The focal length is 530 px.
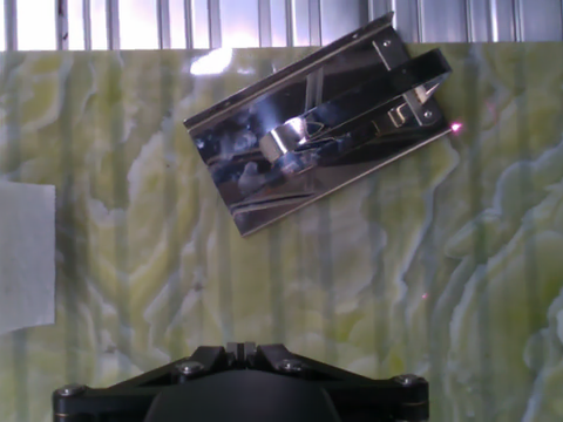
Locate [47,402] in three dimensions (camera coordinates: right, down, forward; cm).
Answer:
(-17.8, 14.6, 39.7)

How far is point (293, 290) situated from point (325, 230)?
5.3cm

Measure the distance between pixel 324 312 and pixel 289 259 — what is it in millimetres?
49

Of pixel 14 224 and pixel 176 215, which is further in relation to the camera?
pixel 176 215

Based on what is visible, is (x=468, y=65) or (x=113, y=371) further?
(x=468, y=65)

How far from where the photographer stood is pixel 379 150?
41.1cm

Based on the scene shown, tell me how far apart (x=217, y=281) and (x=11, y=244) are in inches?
5.94

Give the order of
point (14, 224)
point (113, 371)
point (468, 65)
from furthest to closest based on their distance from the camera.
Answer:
point (468, 65)
point (113, 371)
point (14, 224)

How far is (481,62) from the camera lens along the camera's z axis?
1.405 feet

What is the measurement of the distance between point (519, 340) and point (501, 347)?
0.015m

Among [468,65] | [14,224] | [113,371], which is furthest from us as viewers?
[468,65]

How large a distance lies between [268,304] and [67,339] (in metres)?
0.156

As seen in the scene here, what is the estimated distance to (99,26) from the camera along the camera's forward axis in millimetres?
408

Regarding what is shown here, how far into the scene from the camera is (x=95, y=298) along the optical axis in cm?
40.2

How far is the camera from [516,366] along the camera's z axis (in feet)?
1.391

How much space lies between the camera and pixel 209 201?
410mm

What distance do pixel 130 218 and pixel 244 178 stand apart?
3.68 inches

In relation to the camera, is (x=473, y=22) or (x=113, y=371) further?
(x=473, y=22)

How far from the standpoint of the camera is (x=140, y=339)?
40.4 cm

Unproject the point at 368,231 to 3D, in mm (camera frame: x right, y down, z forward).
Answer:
(68, 16, 418)

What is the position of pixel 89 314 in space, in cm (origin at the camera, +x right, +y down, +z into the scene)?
(-14.7, 8.0, 40.1)

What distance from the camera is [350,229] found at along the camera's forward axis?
417 millimetres

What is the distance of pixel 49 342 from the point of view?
0.398 metres
